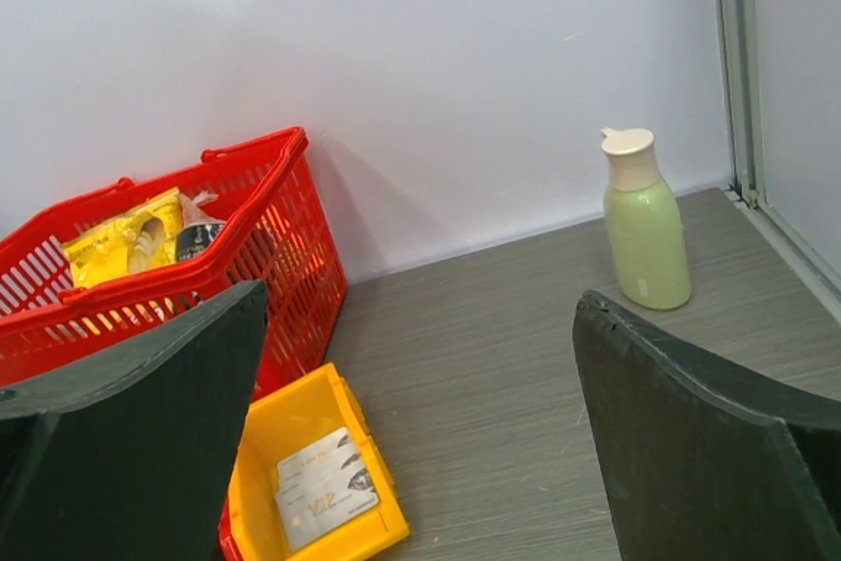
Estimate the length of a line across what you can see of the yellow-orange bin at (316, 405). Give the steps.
Real size ~ 12.4 cm
Edge pixels: (230, 516), (377, 449)
Size in the image = sqrt((377 - 230)**2 + (516 - 449)**2) = 162 px
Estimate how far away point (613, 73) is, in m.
0.693
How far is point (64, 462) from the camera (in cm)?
6.8
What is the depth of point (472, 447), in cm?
51.6
